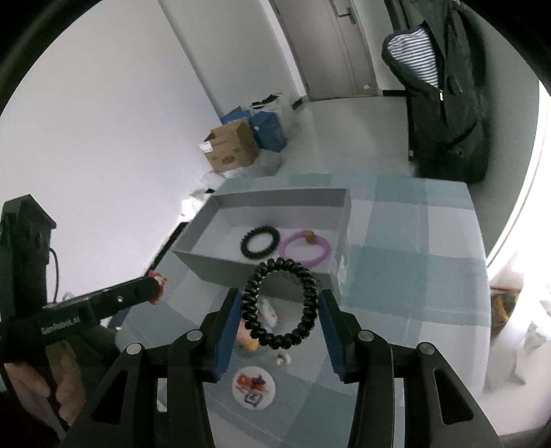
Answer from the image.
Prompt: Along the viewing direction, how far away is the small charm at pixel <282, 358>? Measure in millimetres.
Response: 167

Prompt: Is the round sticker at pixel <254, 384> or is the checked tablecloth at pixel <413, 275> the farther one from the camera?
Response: checked tablecloth

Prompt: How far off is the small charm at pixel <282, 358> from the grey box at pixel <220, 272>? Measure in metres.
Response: 0.105

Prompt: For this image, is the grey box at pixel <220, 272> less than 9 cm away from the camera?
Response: No.

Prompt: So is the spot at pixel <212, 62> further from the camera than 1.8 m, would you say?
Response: No.

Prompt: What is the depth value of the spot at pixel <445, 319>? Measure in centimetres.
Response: 13.4

